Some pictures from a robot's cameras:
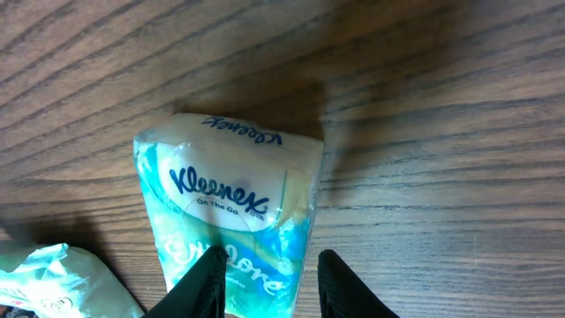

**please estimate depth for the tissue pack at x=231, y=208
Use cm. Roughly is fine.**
8

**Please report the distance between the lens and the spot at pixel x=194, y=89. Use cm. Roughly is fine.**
9

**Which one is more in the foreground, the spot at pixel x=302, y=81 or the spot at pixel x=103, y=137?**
spot at pixel x=302, y=81

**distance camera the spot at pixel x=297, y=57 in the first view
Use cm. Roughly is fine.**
8

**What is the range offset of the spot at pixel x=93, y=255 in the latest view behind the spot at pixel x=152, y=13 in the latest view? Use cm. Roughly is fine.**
7

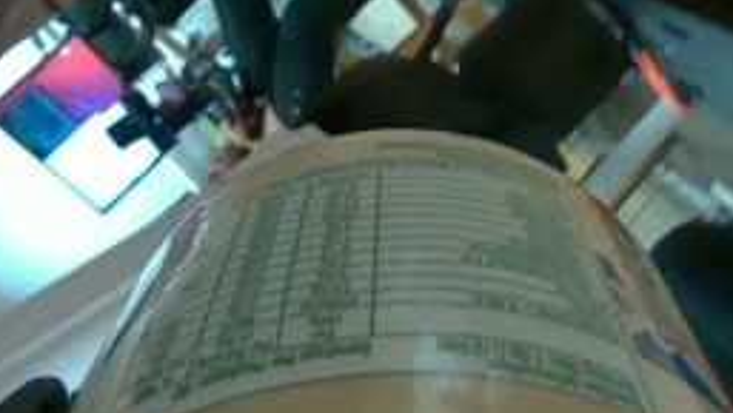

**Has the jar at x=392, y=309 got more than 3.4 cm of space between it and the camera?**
Yes.

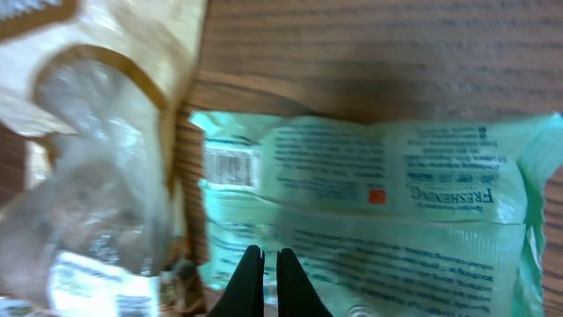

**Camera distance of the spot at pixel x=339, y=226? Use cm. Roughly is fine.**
12

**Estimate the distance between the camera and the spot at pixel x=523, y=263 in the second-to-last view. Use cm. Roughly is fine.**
8

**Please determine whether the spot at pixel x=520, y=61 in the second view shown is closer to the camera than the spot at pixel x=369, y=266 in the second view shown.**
No.

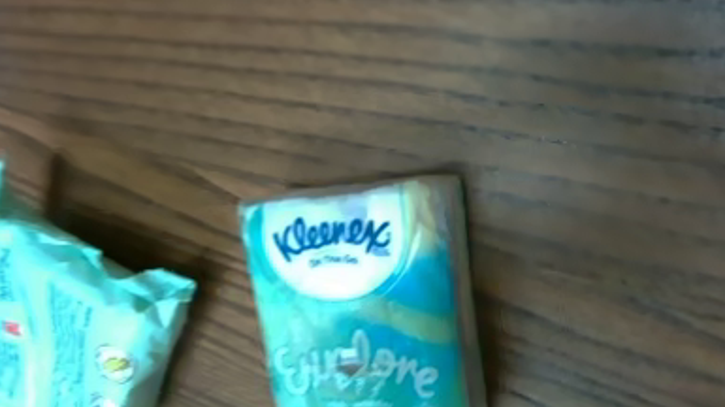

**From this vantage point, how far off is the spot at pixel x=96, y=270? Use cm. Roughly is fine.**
17

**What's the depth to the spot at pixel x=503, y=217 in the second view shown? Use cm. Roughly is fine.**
9

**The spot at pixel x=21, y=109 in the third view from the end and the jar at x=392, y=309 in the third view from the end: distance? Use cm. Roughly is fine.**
347

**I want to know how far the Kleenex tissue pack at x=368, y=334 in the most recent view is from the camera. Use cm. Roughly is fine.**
14

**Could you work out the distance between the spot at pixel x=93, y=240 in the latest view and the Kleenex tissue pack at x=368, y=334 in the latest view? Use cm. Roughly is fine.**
12

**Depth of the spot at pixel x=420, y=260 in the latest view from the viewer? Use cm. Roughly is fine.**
13

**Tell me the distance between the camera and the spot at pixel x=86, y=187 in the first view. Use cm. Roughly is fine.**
13

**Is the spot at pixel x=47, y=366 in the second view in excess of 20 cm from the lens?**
Yes.

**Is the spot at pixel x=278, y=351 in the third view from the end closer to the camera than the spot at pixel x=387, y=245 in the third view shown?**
Yes.

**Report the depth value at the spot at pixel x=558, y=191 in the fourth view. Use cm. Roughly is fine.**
15

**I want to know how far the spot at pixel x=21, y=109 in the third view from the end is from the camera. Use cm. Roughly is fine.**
331

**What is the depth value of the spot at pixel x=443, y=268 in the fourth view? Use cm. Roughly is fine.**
13

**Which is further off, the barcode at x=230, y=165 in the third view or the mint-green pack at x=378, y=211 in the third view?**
barcode

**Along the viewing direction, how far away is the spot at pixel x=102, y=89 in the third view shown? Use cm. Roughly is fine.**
11

